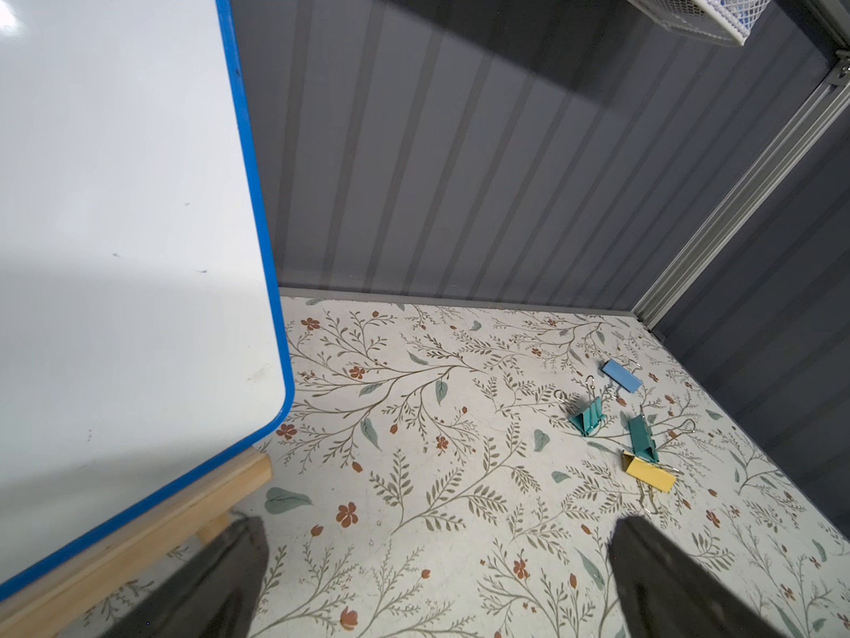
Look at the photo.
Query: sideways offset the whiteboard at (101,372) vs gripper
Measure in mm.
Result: left 127
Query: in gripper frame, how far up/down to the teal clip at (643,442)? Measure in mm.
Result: down 219
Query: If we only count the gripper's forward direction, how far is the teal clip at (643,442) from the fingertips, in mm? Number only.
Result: 264
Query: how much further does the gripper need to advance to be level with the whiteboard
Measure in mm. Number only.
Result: 55
